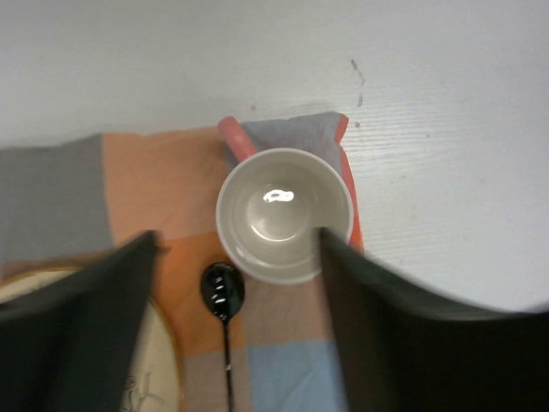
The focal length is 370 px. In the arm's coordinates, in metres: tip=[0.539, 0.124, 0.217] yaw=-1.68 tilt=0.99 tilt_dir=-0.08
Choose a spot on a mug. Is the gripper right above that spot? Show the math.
Mug: pixel (287, 215)
Where the gripper would land: (251, 233)
Offset right in the picture ≈ 0.027 m
Offset up in the picture ≈ 0.012 m
Picture right, in the arm's axes = (cos(yaw), sin(yaw)) = (cos(-1.68), sin(-1.68)) = (-0.109, -0.994)
Picture up, in the arm's axes = (-sin(yaw), cos(yaw)) = (0.994, -0.109)
Move = offset right × picture right + offset up × picture up = 0.027 × (-0.109, -0.994) + 0.012 × (0.994, -0.109) = (0.009, -0.028) m
Target = tip + move = (0.539, 0.124) + (0.009, -0.028) = (0.548, 0.096) m
Length of the move = √(0.009² + (-0.028)²) = 0.029 m
Lined up (within 0.02 m)? 0.029 ≥ 0.02, so no
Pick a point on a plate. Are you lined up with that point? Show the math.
Plate: pixel (152, 387)
Where the gripper would land: (251, 233)
Offset right in the picture ≈ -0.087 m
Offset up in the picture ≈ -0.131 m
Picture right, in the arm's axes = (cos(yaw), sin(yaw)) = (cos(-1.68), sin(-1.68)) = (-0.109, -0.994)
Picture up, in the arm's axes = (-sin(yaw), cos(yaw)) = (0.994, -0.109)
Move = offset right × picture right + offset up × picture up = -0.087 × (-0.109, -0.994) + (-0.131) × (0.994, -0.109) = (-0.121, 0.101) m
Target = tip + move = (0.539, 0.124) + (-0.121, 0.101) = (0.418, 0.225) m
Length of the move = √((-0.121)² + 0.101²) = 0.158 m
Lined up (within 0.02 m)? 0.158 ≥ 0.02, so no
